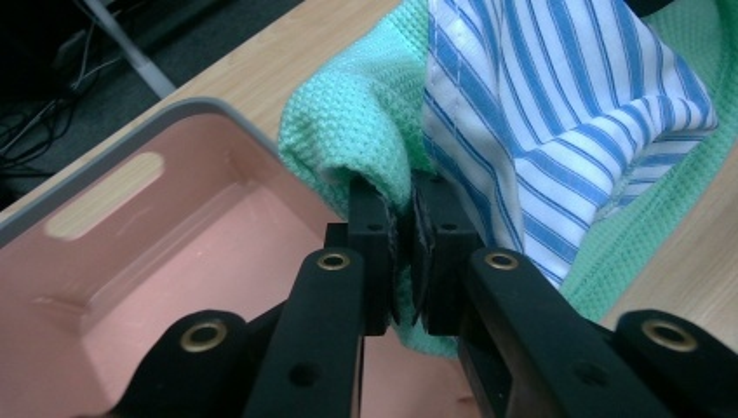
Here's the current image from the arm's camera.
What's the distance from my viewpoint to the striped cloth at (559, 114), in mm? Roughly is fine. approximately 115 millimeters
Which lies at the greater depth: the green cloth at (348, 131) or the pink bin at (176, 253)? the pink bin
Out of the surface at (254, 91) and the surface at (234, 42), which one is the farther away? the surface at (234, 42)
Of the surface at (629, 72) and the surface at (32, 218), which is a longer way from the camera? the surface at (32, 218)
